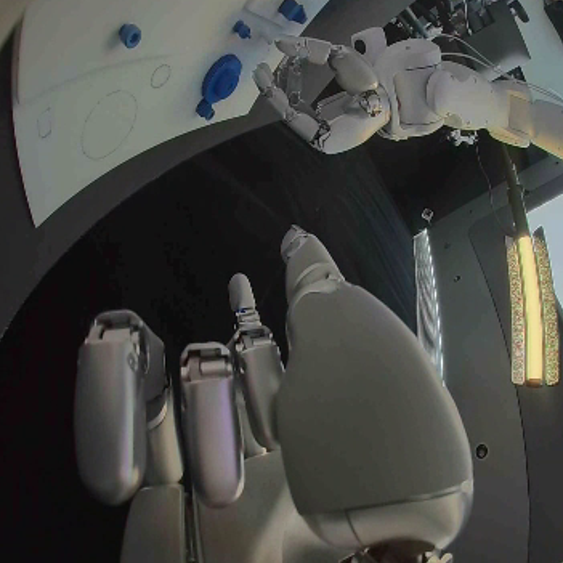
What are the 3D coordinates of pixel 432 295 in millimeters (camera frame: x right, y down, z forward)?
(1680, 82, 2056)

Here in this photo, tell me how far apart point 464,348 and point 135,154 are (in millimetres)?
2225

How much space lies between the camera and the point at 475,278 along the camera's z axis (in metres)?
1.700

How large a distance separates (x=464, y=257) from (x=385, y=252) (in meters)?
1.131

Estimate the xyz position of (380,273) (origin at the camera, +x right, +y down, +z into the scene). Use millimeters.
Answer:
(814, -69, 1670)

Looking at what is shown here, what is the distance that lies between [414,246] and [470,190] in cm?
111.7

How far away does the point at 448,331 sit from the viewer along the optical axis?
1.658 m

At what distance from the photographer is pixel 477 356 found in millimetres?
1297

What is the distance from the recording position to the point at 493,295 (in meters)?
1.443

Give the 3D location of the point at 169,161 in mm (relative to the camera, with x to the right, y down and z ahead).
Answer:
(-183, -161, 315)

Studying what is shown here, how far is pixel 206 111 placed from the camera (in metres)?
0.270

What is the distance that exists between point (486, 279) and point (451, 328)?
602mm

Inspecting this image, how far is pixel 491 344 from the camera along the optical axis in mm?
1245

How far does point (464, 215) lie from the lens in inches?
89.90

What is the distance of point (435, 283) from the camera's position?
2.114 m

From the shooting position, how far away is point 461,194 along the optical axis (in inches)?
94.79
